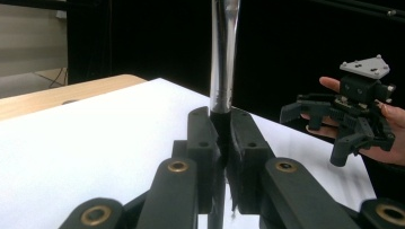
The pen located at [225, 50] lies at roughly 8.5 cm from the camera.
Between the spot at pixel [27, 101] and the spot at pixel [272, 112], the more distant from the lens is the spot at pixel [272, 112].
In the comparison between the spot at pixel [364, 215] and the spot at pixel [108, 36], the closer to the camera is the spot at pixel [364, 215].
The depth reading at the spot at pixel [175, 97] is 55.2 cm.
